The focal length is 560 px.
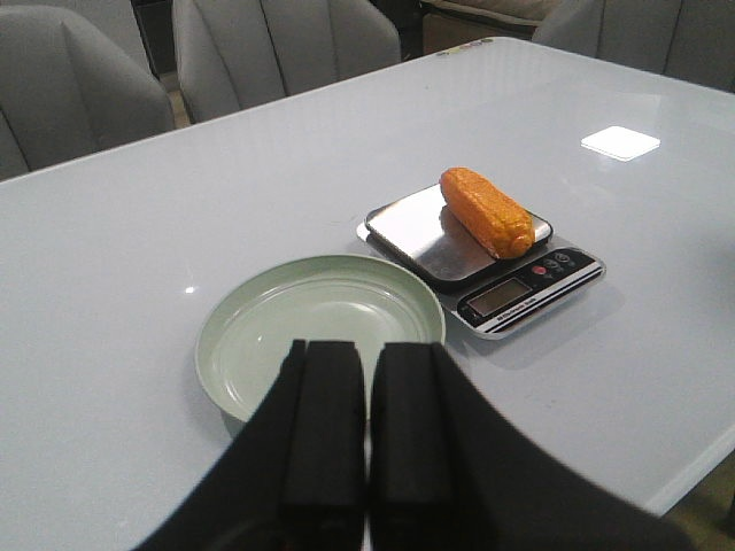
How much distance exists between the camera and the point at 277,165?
753 mm

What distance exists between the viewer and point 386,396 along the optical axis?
0.10 meters

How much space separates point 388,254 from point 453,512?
1.487 ft

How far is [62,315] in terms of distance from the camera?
0.54m

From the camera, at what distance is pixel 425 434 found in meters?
0.09

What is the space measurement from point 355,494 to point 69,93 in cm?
112.3

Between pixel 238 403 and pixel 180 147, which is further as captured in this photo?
pixel 180 147

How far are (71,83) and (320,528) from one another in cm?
112.2

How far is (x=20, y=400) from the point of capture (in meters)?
0.45

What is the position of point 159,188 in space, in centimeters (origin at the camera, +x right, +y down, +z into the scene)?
(-26.9, -7.9, 72.6)

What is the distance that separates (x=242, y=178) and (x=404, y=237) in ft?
0.97

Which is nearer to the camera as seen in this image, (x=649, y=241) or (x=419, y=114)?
(x=649, y=241)

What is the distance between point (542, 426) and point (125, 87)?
919 millimetres

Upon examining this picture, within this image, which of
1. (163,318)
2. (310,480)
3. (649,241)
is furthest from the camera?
(649,241)

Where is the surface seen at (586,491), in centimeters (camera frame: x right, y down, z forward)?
(2.6, 2.9, 6.8)

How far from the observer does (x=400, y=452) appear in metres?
0.08

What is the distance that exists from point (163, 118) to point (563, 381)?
0.86 metres

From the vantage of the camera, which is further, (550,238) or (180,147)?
(180,147)

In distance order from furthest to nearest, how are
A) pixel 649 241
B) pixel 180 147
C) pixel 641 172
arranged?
pixel 180 147 > pixel 641 172 > pixel 649 241

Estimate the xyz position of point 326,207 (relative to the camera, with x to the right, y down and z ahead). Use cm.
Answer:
(-4.9, -5.0, 65.6)

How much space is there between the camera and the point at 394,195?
0.67 m

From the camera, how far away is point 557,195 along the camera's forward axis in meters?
0.64

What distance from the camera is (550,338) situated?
0.46 metres
